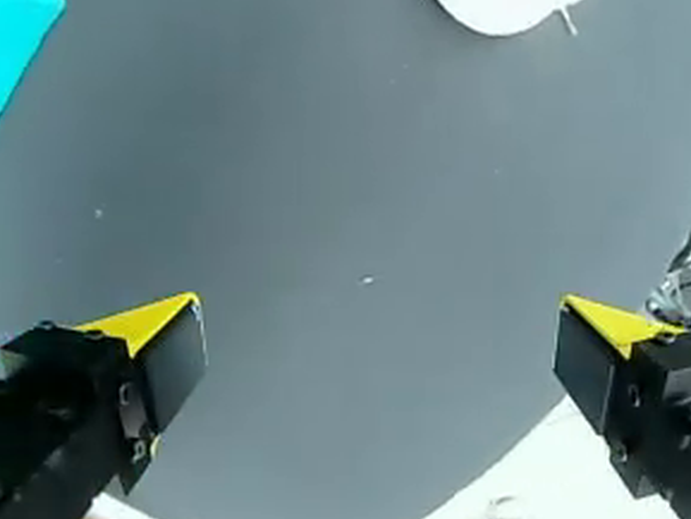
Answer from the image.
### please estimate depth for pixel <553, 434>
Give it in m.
1.472

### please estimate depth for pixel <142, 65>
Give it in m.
0.269

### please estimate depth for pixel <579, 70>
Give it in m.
0.287

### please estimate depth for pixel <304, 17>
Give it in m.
0.264

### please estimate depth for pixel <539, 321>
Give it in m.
0.360

